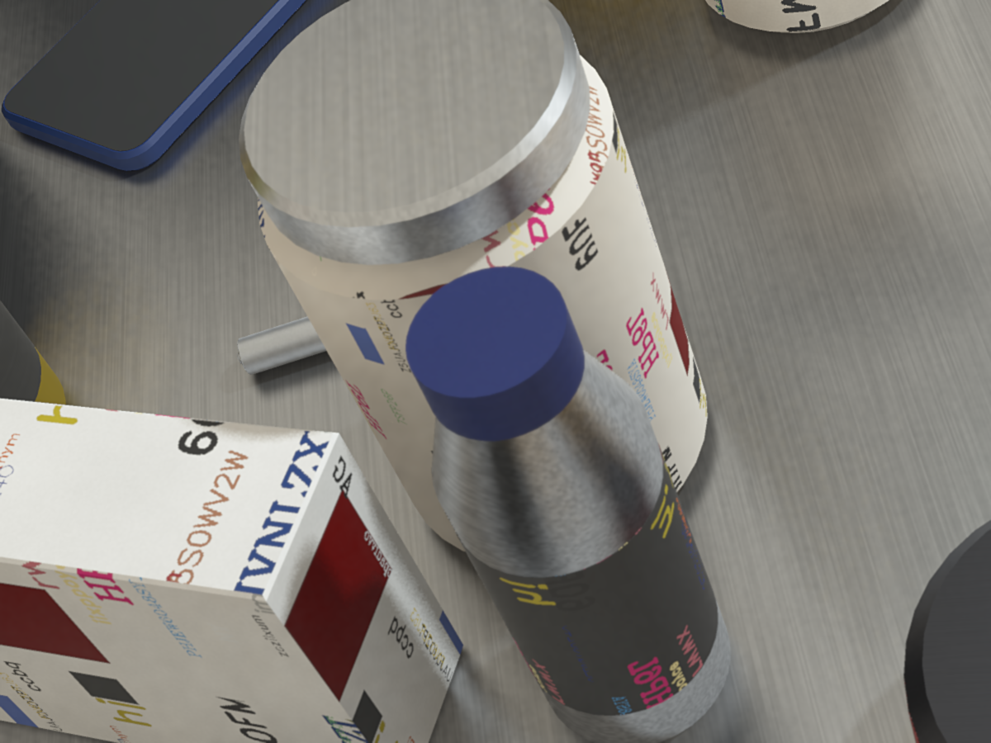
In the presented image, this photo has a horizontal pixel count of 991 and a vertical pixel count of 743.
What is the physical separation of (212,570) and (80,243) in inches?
9.17

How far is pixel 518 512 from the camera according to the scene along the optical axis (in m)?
0.34

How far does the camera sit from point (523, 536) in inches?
13.38

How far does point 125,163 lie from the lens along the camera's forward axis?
57.1 cm

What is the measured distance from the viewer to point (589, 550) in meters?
0.34

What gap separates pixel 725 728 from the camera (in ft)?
1.31

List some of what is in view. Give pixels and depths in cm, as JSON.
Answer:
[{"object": "jar", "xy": [453, 186], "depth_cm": 34.6}]

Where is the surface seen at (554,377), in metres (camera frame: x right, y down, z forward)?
(0.010, 0.001, 0.322)

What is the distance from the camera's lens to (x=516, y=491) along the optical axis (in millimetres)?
335

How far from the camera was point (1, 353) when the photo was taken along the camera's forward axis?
487mm

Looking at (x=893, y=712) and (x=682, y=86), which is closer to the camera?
(x=893, y=712)

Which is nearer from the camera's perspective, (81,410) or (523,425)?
(523,425)

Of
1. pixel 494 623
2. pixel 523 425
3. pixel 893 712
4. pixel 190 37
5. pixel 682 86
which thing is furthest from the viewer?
pixel 190 37

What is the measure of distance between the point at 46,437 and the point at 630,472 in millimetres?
129

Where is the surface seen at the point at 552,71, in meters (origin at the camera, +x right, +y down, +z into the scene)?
(0.011, -0.058, 0.358)

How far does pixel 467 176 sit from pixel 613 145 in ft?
0.13

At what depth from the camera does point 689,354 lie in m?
0.43

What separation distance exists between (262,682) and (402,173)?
11.0 cm
